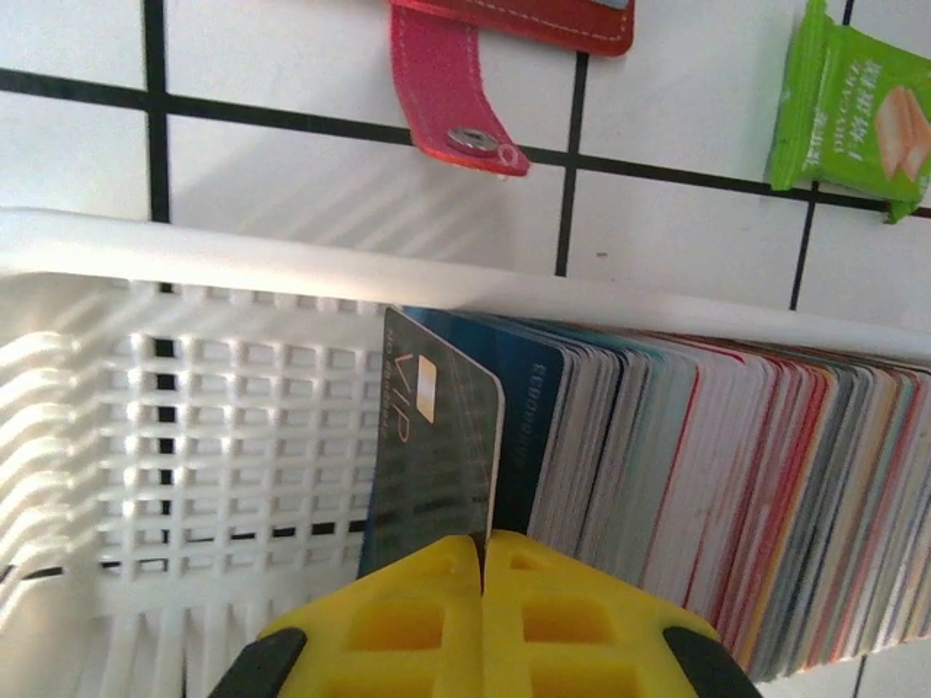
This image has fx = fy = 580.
Prompt: Robot hand: nearer to the tray at (218, 378) or to the upright card at (429, 436)?
Response: upright card

